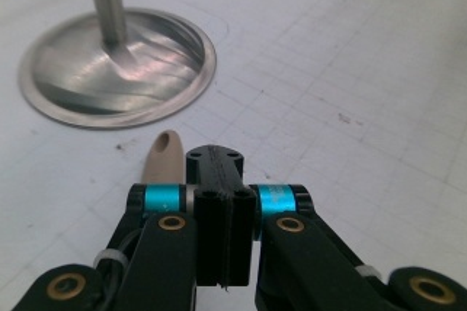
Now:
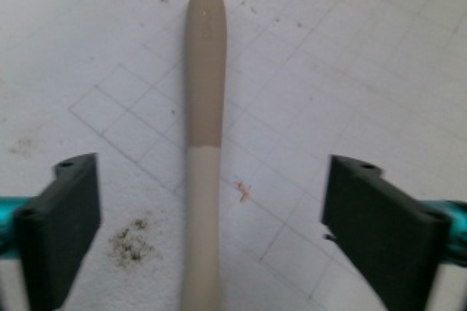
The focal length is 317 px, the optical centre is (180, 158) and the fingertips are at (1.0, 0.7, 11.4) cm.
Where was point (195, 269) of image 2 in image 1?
out of view
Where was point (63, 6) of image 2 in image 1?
[13, 157]
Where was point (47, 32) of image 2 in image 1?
out of view
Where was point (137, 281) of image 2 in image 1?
out of view
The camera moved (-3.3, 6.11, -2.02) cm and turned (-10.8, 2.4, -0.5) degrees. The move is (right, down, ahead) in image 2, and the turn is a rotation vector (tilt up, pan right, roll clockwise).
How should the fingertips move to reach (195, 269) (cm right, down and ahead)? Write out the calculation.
Same point in image 1: out of view, so can't triangulate
Depth ≈ 13.0 cm
Right of the camera = (x - centre x) * depth / focal length = (195 - 180) * 13.0 / 317 = 0.6 cm
Down from the camera = (y - centre y) * depth / focal length = (269 - 158) * 13.0 / 317 = 4.6 cm
From the fingertips = (right, down, depth) - fingertips = (0.6, 4.6, 13.0) - (1.0, 0.7, 11.4) = (-0.4, 3.9, 1.6) cm
Between the fingers? no
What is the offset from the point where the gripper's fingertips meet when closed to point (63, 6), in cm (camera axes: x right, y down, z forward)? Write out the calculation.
Same point in image 1: (13, 157)
Lens distortion: small
Without the rotation = (13, 157) rotated by (10.8, -2.4, 0.5) degrees = (-8, 94)
Disparity in y = 94 - 6 = 88 px
Pixels from centre = 94 - 158 = -64 px
Depth = (focal length * move down - pixels from centre * move ahead) / disparity = (317 * 6.11 - (-64) * (-2.02)) / 88 = (1936.87 - 129.28) / 88 = 1807.59 / 88 = 20.5 cm
Right of the camera ≈ -7.7 cm
Down from the camera ≈ -10.0 cm
From the fingertips = (right, down, depth) - fingertips = (-7.7, -10.0, 20.5) - (1.0, 0.7, 11.4) = (-8.7, -10.7, 9.1) cm
Between the fingers? no
